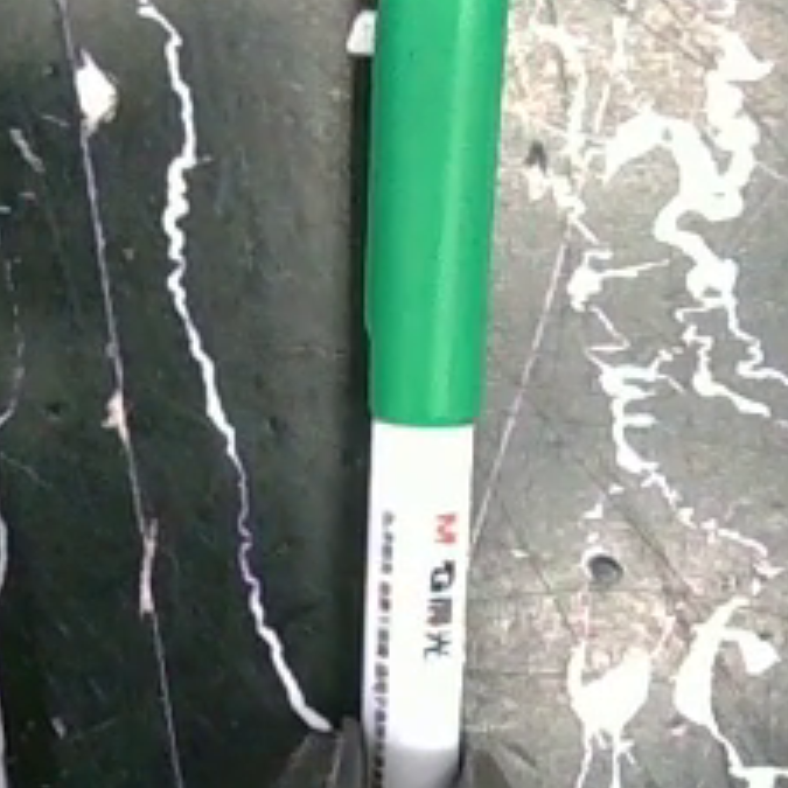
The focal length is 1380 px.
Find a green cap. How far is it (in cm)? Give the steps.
Position in the image: (439, 8)
Edge pixels: (368, 182), (491, 190)
Apparent span = sqrt((491 - 368)**2 + (190 - 182)**2) = 123 px
True span ~ 1.1 cm
Depth = focal length * true span / apparent span = 1380 * 1.1 / 123 = 12.3 cm
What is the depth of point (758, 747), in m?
0.159
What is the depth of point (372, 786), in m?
0.141
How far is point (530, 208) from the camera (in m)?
0.138
